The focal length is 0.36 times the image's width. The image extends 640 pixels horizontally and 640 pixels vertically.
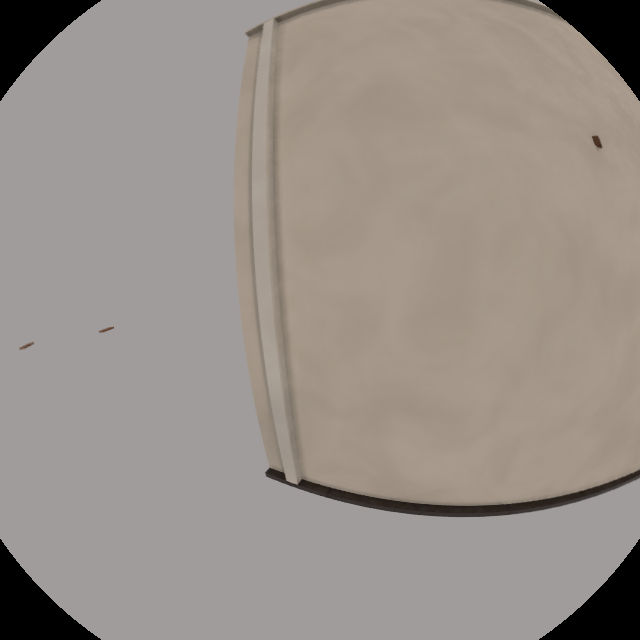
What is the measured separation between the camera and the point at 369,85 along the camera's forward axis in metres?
0.556

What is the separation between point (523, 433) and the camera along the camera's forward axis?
59.6 cm

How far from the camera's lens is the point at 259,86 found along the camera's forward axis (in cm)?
66.7

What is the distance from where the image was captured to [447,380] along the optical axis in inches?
27.71

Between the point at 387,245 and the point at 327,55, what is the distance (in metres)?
0.979

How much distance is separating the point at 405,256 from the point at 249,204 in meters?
0.661

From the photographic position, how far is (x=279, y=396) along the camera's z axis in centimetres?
95.0

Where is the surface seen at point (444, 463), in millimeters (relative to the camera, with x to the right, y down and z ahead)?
(525, 606, 758)

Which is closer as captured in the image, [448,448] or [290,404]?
[448,448]

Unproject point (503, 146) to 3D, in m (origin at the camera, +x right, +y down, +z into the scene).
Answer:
(0.606, -0.573, 0.445)

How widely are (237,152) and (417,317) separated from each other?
41.15 inches

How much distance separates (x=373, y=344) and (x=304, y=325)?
0.881 ft

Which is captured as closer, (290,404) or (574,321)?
(574,321)

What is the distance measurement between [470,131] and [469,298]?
580mm

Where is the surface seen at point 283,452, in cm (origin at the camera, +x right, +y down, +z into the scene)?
(-18.3, 66.6, 103.5)

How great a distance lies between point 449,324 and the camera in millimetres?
669

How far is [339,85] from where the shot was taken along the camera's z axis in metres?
0.596

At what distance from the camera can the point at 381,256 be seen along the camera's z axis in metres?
0.715

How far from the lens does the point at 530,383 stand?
1.867ft

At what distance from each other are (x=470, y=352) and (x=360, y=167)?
0.720m

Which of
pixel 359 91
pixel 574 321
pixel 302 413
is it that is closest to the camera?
pixel 574 321

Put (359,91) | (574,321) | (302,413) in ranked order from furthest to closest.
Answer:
(302,413)
(359,91)
(574,321)

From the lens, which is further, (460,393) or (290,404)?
(290,404)
